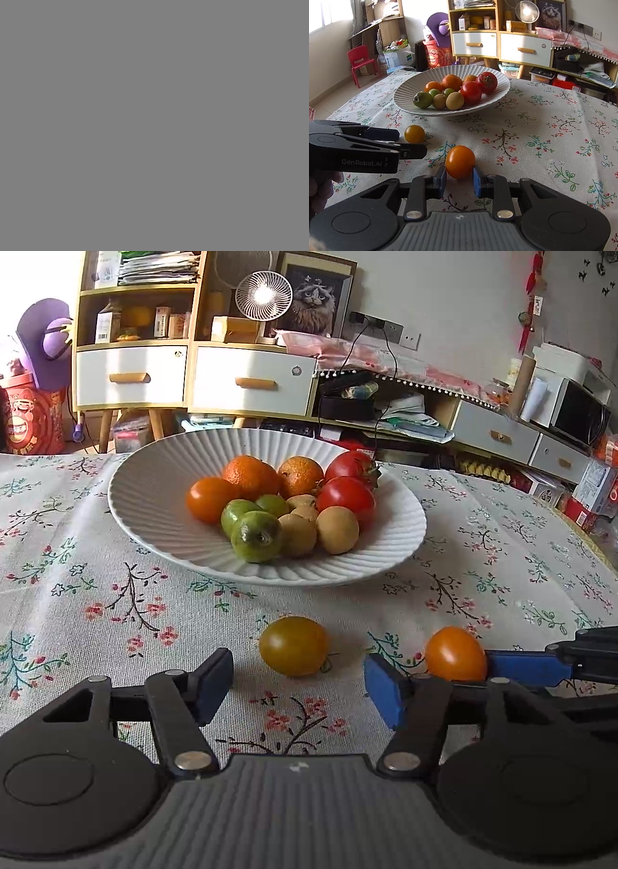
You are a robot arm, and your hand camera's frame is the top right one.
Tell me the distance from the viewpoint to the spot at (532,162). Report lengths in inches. It's about 7 inches away.
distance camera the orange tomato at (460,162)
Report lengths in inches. The orange tomato at (460,162) sits about 5 inches away.
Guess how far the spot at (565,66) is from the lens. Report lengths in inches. The spot at (565,66) sits about 32 inches away.
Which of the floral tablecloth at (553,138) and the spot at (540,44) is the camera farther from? The spot at (540,44) is further away.
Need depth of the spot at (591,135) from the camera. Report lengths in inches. Somewhere near 7 inches.
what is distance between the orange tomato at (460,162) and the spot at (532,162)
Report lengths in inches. roughly 4 inches
